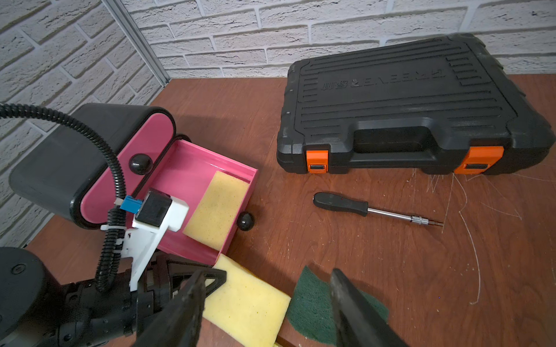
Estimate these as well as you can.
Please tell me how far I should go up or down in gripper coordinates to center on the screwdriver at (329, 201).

10.1 cm down

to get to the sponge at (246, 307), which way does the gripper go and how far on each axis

3.1 cm left, 18.6 cm down, 9.6 cm forward

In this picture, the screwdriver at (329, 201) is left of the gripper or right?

Right

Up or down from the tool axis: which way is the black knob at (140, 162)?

Down

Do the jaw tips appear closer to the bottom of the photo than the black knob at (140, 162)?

Yes

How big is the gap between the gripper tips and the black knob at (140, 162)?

Roughly 27.8 cm

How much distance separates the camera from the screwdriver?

Roughly 32.5 cm

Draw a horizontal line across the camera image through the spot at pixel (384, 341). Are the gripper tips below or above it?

Above

